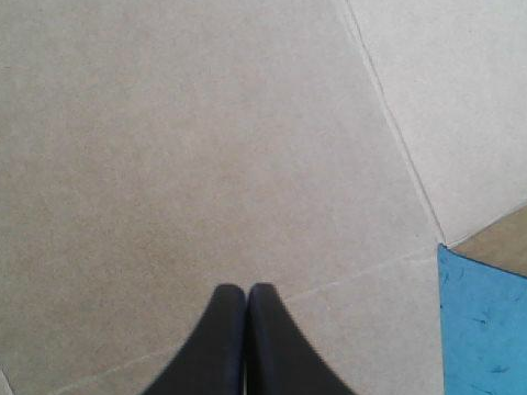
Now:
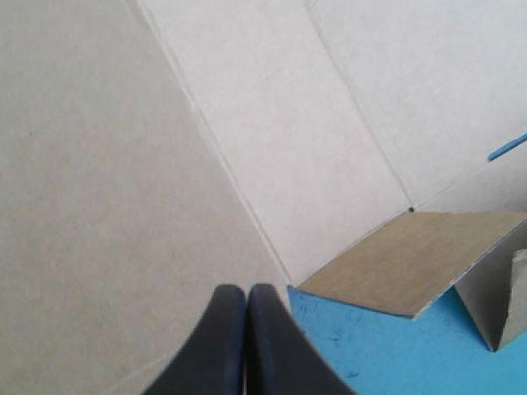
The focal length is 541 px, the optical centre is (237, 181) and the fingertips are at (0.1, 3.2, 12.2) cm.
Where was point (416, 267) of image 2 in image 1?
out of view
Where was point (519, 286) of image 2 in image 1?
out of view
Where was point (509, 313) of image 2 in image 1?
out of view
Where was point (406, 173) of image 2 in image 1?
out of view
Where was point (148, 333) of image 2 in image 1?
[236, 280]
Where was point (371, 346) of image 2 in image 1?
out of view
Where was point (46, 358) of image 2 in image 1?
[100, 293]
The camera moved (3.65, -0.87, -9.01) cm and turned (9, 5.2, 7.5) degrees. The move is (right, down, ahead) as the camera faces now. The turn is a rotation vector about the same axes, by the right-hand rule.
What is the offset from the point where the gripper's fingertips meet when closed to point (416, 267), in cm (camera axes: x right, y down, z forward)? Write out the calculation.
In image 1: out of view, so can't triangulate
Depth ≈ 26.2 cm
Right of the camera = (x − centre x) × depth / focal length = (416 − 237) × 26.2 / 541 = 8.7 cm
Down from the camera = (y − centre y) × depth / focal length = (267 − 181) × 26.2 / 541 = 4.2 cm
From the fingertips = (right, down, depth) − fingertips = (8.7, 4.2, 26.2) − (0.1, 3.2, 12.2) = (8.6, 1.0, 14.0) cm
Between the fingers? no
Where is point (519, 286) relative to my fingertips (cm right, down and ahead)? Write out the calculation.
In image 1: out of view, so can't triangulate
Depth ≈ 29.0 cm
Right of the camera = (x − centre x) × depth / focal length = (519 − 237) × 29.0 / 541 = 15.1 cm
Down from the camera = (y − centre y) × depth / focal length = (286 − 181) × 29.0 / 541 = 5.6 cm
From the fingertips = (right, down, depth) − fingertips = (15.1, 5.6, 29.0) − (0.1, 3.2, 12.2) = (15.0, 2.4, 16.8) cm
Between the fingers? no
